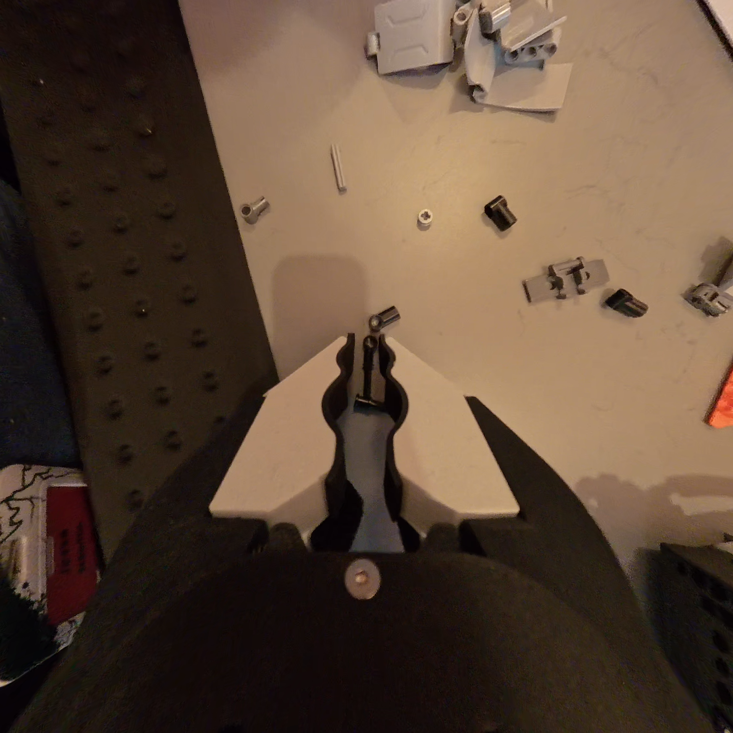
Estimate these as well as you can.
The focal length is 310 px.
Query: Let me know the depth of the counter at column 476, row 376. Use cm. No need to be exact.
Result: 15 cm
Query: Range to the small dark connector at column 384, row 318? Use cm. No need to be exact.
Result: 15 cm
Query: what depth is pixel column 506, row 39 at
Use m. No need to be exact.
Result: 0.14 m
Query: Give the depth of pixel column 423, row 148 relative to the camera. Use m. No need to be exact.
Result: 0.16 m
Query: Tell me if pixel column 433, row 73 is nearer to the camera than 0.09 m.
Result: nope
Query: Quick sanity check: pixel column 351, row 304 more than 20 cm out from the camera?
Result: nope
